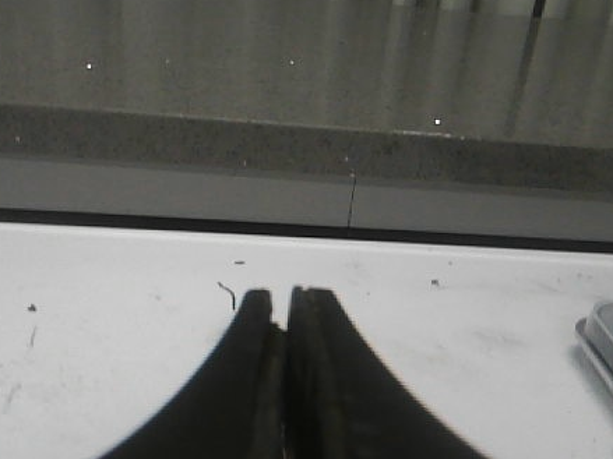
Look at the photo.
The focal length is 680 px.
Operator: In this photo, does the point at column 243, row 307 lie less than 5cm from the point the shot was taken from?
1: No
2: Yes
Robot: 1
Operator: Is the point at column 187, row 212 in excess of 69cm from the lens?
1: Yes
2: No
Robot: 2
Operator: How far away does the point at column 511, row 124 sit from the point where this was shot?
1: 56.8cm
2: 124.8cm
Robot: 1
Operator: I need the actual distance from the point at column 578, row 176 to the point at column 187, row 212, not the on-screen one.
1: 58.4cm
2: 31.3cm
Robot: 2
